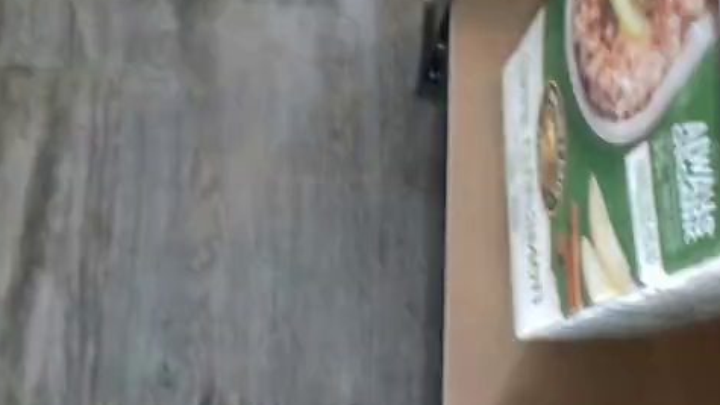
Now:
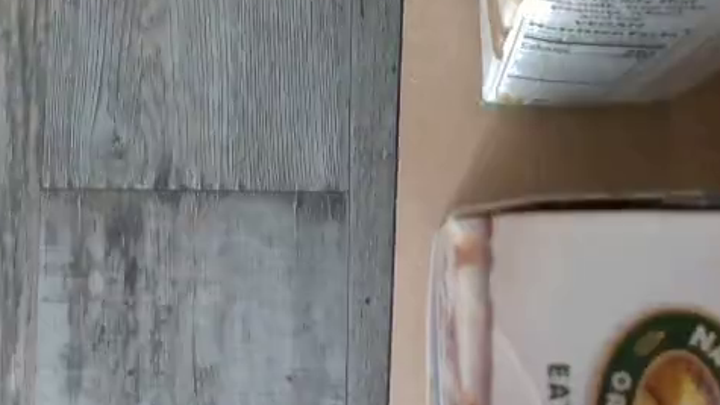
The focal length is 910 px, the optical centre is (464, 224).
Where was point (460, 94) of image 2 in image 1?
[493, 333]
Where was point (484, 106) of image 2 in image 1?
[516, 343]
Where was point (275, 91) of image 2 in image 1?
[307, 326]
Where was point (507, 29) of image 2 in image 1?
[592, 303]
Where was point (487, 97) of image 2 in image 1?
[522, 336]
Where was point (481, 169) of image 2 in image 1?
[512, 394]
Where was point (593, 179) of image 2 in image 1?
[599, 401]
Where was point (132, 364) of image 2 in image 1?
out of view
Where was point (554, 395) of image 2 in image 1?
out of view
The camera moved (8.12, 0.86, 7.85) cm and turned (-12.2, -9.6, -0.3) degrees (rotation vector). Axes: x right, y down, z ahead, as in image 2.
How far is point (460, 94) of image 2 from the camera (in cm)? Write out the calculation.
Same point in image 1: (493, 333)
Lens distortion: small
With the camera's turn undone = (493, 333) rotated by (12.2, 9.6, 0.3) degrees = (648, 139)
Disparity in x = 648 − 460 = 188 px
Pixels from centre = 648 − 464 = 184 px
Depth = (focal length × move right − pixels from centre × move ahead) ÷ disparity = (910 × 8.12 − 184 × 7.85) ÷ 188 = (7389.2 − 1444.4) ÷ 188 = 5944.8 ÷ 188 = 31.6 cm
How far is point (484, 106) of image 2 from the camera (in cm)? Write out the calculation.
Same point in image 1: (516, 343)
Lens distortion: small
With the camera's turn undone = (516, 343) rotated by (12.2, 9.6, 0.3) degrees = (672, 149)
Disparity in x = 672 − 484 = 188 px
Pixels from centre = 672 − 464 = 208 px
Depth = (focal length × move right − pixels from centre × move ahead) ÷ disparity = (910 × 8.12 − 208 × 7.85) ÷ 188 = (7389.2 − 1632.8) ÷ 188 = 5756.4 ÷ 188 = 30.6 cm
